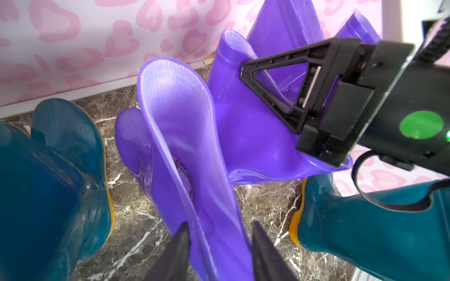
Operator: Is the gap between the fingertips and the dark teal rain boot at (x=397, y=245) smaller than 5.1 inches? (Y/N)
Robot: N
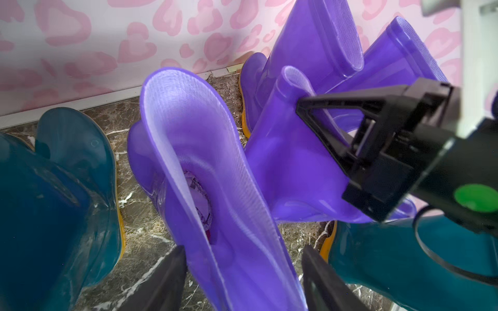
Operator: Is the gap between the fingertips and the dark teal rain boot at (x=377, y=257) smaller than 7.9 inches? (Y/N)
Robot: N
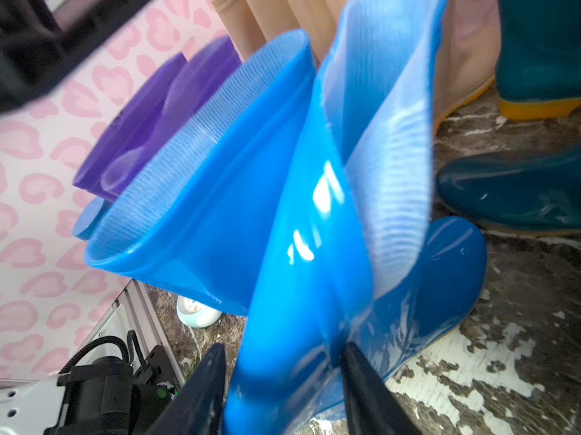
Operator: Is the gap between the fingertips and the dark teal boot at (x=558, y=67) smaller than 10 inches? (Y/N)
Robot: N
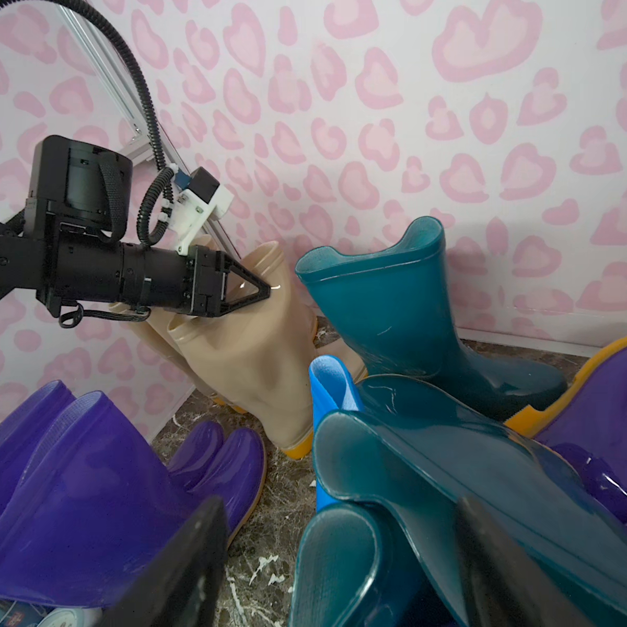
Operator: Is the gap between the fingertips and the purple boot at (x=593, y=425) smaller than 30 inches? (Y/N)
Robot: Y
